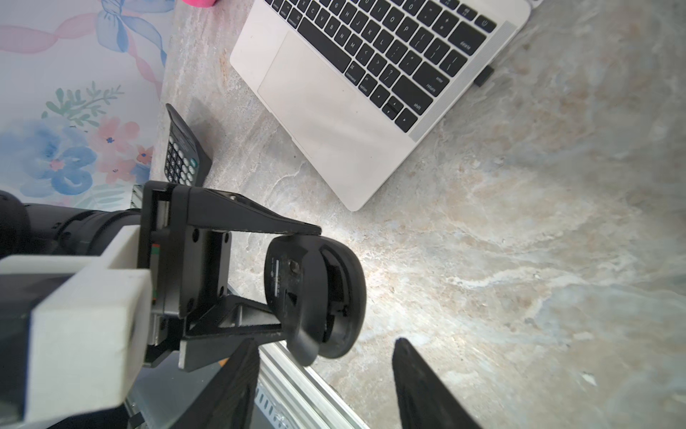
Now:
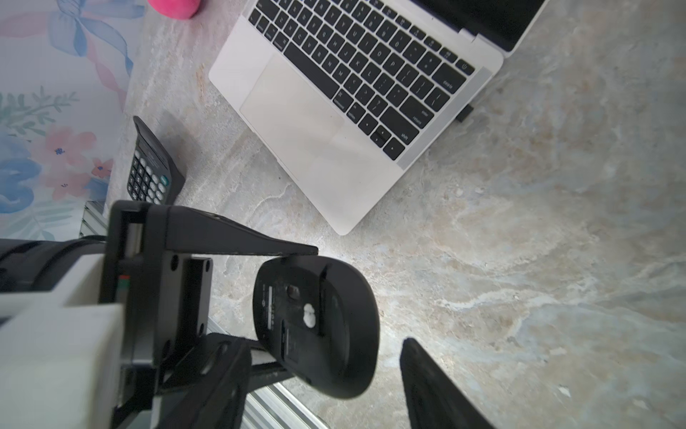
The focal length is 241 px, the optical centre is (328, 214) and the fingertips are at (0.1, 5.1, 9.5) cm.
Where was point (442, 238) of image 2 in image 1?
[456, 214]
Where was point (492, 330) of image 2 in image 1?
[508, 311]
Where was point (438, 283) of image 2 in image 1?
[451, 260]
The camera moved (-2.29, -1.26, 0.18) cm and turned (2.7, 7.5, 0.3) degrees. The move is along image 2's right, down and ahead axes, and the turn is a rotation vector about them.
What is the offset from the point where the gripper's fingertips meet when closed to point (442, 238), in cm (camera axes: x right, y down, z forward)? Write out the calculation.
Match in image 1: (456, 214)
Lens distortion: small
Without the rotation = (456, 214) rotated by (-2.7, -7.5, -0.3) degrees = (418, 225)
Parallax in x = 418 - 442 = -24 px
Pixels from centre = 418 - 328 = 90 px
Depth = (focal length * move right - pixels from centre * move ahead) / parallax = (241 * (-2.29) - 90 * 0.18) / (-24) = (-551.89 - 16.2) / (-24) = -568.09 / (-24) = 23.7 cm
Right of the camera ≈ 11.4 cm
Down from the camera ≈ 2.2 cm
Offset = (right, down, depth) - fingertips = (11.4, 2.2, 23.7) - (0.1, 5.1, 9.5) = (11.3, -2.9, 14.2) cm
Between the fingers? no
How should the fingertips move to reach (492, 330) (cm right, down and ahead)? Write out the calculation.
Match in image 1: (508, 311)
Lens distortion: small
Without the rotation = (508, 311) rotated by (-2.7, -7.5, -0.3) degrees = (466, 315)
Parallax in x = 466 - 492 = -26 px
Pixels from centre = 466 - 328 = 138 px
Depth = (focal length * move right - pixels from centre * move ahead) / parallax = (241 * (-2.29) - 138 * 0.18) / (-26) = (-551.89 - 24.84) / (-26) = -576.73 / (-26) = 22.2 cm
Right of the camera ≈ 15.3 cm
Down from the camera ≈ 10.0 cm
Offset = (right, down, depth) - fingertips = (15.3, 10.0, 22.2) - (0.1, 5.1, 9.5) = (15.2, 4.9, 12.7) cm
Between the fingers? no
